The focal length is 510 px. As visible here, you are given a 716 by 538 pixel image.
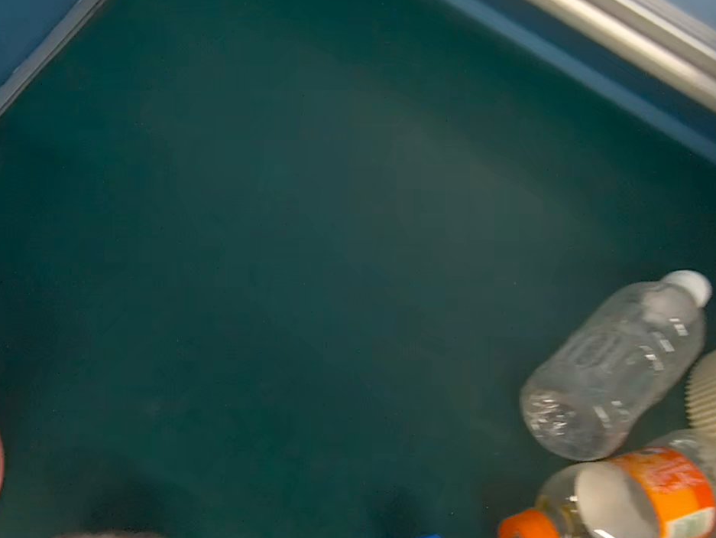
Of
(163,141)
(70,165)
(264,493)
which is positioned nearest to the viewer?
(264,493)

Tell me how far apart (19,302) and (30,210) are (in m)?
0.060

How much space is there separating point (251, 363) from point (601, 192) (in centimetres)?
32.6

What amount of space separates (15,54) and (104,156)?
0.097 meters

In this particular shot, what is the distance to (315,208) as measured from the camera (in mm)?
378

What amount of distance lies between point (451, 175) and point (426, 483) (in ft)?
0.731

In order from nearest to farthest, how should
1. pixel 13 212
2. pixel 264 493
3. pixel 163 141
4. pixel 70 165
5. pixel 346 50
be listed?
1. pixel 264 493
2. pixel 13 212
3. pixel 70 165
4. pixel 163 141
5. pixel 346 50

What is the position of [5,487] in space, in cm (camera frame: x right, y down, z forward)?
(-19.0, 10.8, 23.9)

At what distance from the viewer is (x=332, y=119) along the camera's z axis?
0.417 metres

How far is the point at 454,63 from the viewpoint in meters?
0.482

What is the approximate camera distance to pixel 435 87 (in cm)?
46.4

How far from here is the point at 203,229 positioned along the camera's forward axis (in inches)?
13.51

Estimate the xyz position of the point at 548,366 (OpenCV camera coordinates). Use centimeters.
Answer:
(11.5, 6.0, 33.0)

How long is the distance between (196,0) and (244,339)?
26.5 cm

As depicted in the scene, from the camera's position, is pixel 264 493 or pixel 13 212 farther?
pixel 13 212

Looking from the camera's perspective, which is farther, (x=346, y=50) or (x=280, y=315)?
(x=346, y=50)

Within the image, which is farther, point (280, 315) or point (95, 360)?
point (280, 315)

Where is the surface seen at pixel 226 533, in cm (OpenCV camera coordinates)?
(-7.5, 13.9, 26.4)

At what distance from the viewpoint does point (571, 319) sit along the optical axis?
0.404 meters

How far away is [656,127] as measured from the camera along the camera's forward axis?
517 mm

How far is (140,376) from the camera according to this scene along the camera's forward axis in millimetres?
288

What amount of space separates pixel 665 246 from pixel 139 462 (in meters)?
0.438

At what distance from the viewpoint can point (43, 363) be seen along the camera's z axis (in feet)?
0.898
